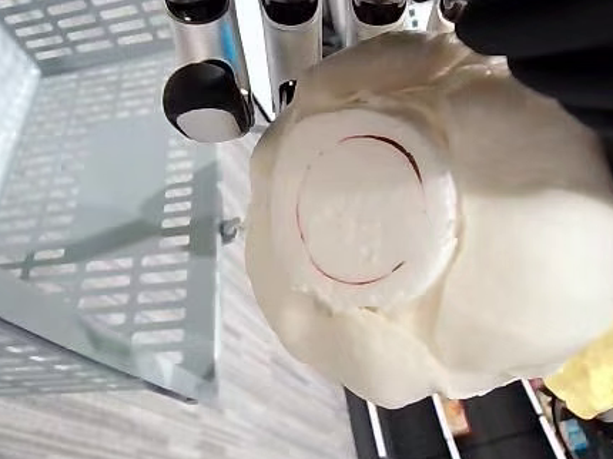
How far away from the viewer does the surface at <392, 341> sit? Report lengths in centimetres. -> Roughly 8.2cm.
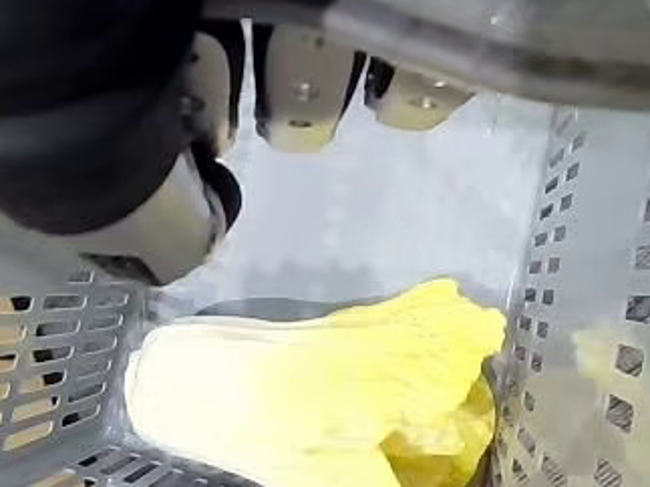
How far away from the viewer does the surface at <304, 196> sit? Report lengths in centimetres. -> Roughly 38.0cm.
